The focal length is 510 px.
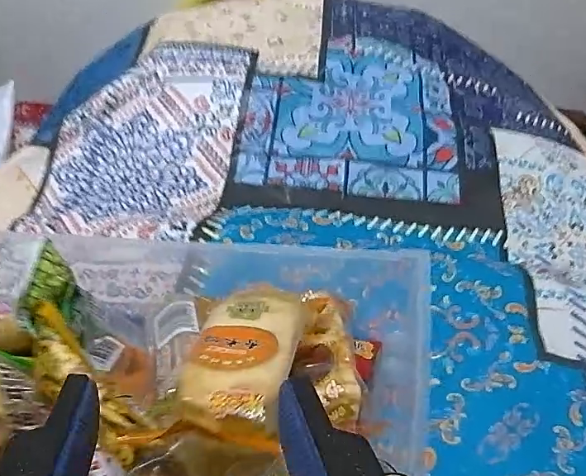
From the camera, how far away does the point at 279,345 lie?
6.64 inches

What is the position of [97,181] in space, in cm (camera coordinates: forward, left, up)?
(42.8, 17.2, 5.2)

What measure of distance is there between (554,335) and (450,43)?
387 millimetres

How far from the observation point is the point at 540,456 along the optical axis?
21.7 centimetres

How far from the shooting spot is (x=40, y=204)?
41.2 cm

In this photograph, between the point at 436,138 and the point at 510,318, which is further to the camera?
the point at 436,138

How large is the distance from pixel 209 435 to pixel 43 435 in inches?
2.64

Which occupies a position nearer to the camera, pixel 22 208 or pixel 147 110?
pixel 22 208

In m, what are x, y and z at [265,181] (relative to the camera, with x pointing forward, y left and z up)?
(0.421, 0.022, 0.047)

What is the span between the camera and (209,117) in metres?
0.446

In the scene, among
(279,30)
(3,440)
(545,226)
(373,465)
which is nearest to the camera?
(373,465)

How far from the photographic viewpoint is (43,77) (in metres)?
1.447

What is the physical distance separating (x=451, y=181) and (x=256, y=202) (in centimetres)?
16.4

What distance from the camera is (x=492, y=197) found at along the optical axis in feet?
1.317

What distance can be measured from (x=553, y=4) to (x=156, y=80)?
113.5 centimetres

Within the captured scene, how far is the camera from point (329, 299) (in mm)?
236

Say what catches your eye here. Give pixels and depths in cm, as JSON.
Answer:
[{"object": "patchwork-quilted bed", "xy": [373, 132], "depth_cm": 43.1}]

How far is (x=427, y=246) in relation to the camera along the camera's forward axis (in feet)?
1.221
